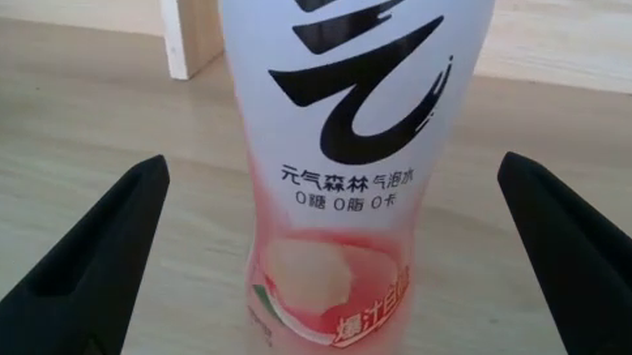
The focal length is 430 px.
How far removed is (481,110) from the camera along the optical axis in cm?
37.3

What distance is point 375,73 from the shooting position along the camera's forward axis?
0.09m

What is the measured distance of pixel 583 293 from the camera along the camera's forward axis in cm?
8.6

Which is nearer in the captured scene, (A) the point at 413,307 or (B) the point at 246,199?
(A) the point at 413,307

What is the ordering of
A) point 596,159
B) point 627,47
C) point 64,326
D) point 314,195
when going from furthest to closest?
point 627,47 → point 596,159 → point 314,195 → point 64,326

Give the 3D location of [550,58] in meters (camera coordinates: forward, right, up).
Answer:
(0.395, 0.209, 0.106)

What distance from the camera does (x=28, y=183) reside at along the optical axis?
28.2 cm

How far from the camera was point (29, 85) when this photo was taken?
398 mm

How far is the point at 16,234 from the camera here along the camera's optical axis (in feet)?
0.80

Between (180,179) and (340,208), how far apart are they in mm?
202

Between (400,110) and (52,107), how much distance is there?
1.196 feet

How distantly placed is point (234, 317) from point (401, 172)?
0.13 m

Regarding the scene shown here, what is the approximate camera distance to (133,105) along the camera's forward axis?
0.37 meters

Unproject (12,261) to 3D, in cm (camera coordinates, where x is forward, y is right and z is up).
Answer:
(22.9, -16.2, -4.5)

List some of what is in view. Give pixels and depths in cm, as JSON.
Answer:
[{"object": "bottle", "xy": [338, 212], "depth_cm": 11.4}]

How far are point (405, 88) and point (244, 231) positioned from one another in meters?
0.18

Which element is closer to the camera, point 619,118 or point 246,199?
point 246,199

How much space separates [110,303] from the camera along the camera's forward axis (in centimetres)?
8.6
